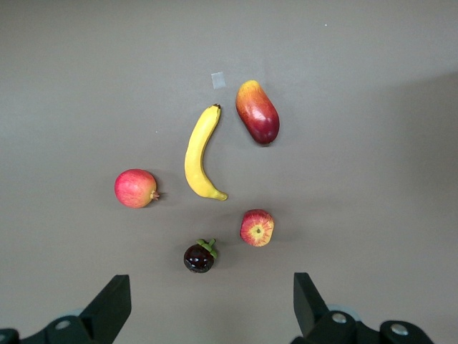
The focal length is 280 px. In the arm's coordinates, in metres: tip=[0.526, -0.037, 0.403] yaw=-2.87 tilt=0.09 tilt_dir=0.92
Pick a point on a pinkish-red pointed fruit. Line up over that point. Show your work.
Pinkish-red pointed fruit: at (137, 188)
Going straight down, the gripper lands at: (240, 177)
Gap right in the image: about -0.191 m
Gap up in the image: about -0.009 m
Image right, in the arm's axes = (cos(yaw), sin(yaw)) = (cos(-2.87), sin(-2.87)) = (-0.963, -0.268)
Image up, in the arm's axes = (-sin(yaw), cos(yaw)) = (0.268, -0.963)
Move = gap right * image right + gap up * image up = -0.191 * (-0.963, -0.268) + (-0.009) * (0.268, -0.963) = (0.182, 0.060) m
Target = tip + move = (0.526, -0.037) + (0.182, 0.060) = (0.708, 0.023) m
Distance to move = sqrt(0.182^2 + 0.060^2) = 0.192 m
Already lined up (within 0.02 m)? 0.192 >= 0.02, so no
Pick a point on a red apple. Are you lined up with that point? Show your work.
Red apple: at (257, 228)
Going straight down, the gripper lands at: (240, 177)
Gap right in the image: about 0.034 m
Gap up in the image: about -0.088 m
Image right, in the arm's axes = (cos(yaw), sin(yaw)) = (cos(-2.87), sin(-2.87)) = (-0.963, -0.268)
Image up, in the arm's axes = (-sin(yaw), cos(yaw)) = (0.268, -0.963)
Move = gap right * image right + gap up * image up = 0.034 * (-0.963, -0.268) + (-0.088) * (0.268, -0.963) = (-0.056, 0.076) m
Target = tip + move = (0.526, -0.037) + (-0.056, 0.076) = (0.470, 0.039) m
Distance to move = sqrt((-0.056)^2 + 0.076^2) = 0.094 m
Lined up (within 0.02 m)? 0.094 >= 0.02, so no
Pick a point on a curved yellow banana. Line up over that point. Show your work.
Curved yellow banana: at (201, 153)
Going straight down, the gripper lands at: (240, 177)
Gap right in the image: about -0.074 m
Gap up in the image: about 0.051 m
Image right, in the arm's axes = (cos(yaw), sin(yaw)) = (cos(-2.87), sin(-2.87)) = (-0.963, -0.268)
Image up, in the arm's axes = (-sin(yaw), cos(yaw)) = (0.268, -0.963)
Move = gap right * image right + gap up * image up = -0.074 * (-0.963, -0.268) + 0.051 * (0.268, -0.963) = (0.085, -0.029) m
Target = tip + move = (0.526, -0.037) + (0.085, -0.029) = (0.611, -0.066) m
Distance to move = sqrt(0.085^2 + (-0.029)^2) = 0.090 m
Already lined up (within 0.02 m)? 0.090 >= 0.02, so no
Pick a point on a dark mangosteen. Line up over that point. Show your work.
Dark mangosteen: at (199, 256)
Going straight down, the gripper lands at: (240, 177)
Gap right in the image: about -0.080 m
Gap up in the image: about -0.151 m
Image right, in the arm's axes = (cos(yaw), sin(yaw)) = (cos(-2.87), sin(-2.87)) = (-0.963, -0.268)
Image up, in the arm's axes = (-sin(yaw), cos(yaw)) = (0.268, -0.963)
Move = gap right * image right + gap up * image up = -0.080 * (-0.963, -0.268) + (-0.151) * (0.268, -0.963) = (0.037, 0.167) m
Target = tip + move = (0.526, -0.037) + (0.037, 0.167) = (0.563, 0.130) m
Distance to move = sqrt(0.037^2 + 0.167^2) = 0.171 m
Already lined up (within 0.02 m)? 0.171 >= 0.02, so no
